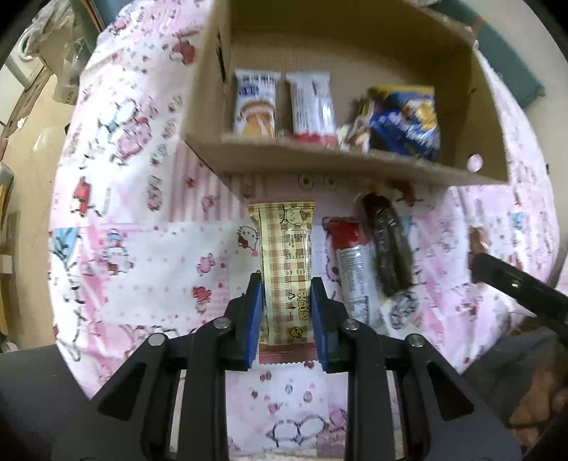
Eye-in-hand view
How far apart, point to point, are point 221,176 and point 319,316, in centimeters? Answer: Roughly 14 cm in a straight line.
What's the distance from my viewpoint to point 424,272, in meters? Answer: It's 0.19 m away.
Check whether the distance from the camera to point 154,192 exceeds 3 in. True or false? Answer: True
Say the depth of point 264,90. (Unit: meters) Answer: It's about 0.16 m away.
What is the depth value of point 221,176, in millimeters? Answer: I'd estimate 175 mm.
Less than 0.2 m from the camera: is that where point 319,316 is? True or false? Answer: True
